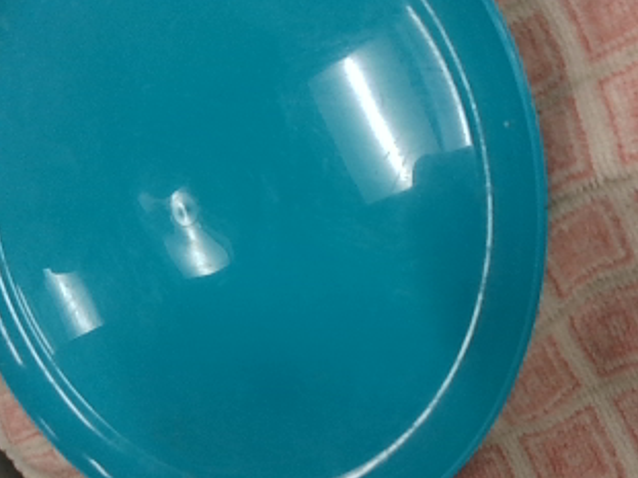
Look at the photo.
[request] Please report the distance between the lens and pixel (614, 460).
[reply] About 0.132 m from the camera.
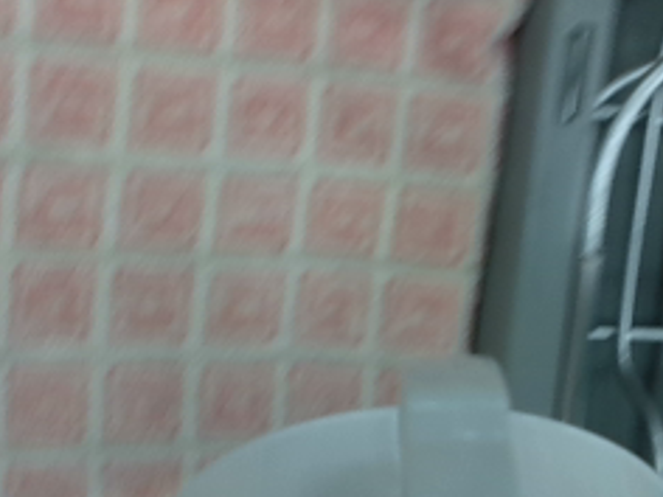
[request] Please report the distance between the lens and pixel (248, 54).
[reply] About 0.209 m from the camera.
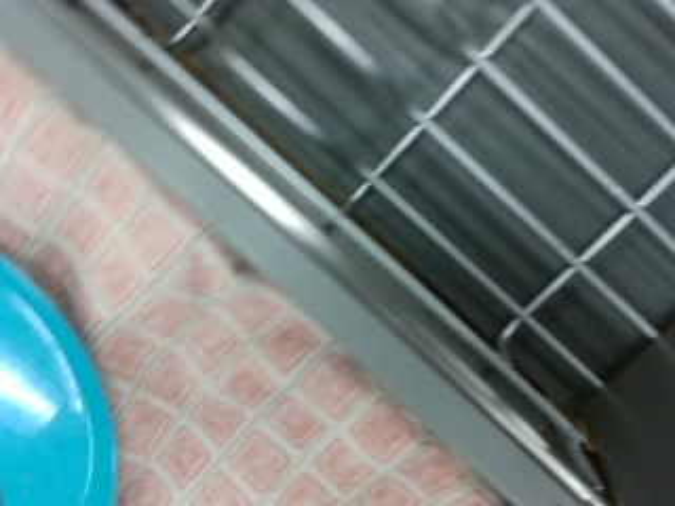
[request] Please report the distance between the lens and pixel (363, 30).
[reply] About 0.266 m from the camera.
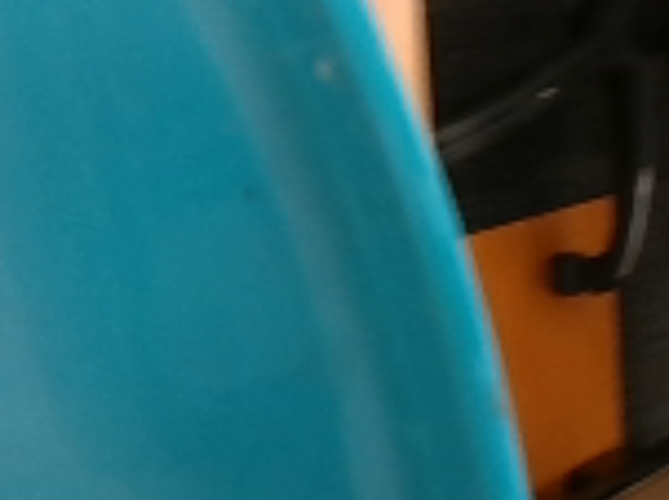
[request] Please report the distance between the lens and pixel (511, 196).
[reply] About 1.646 m from the camera.
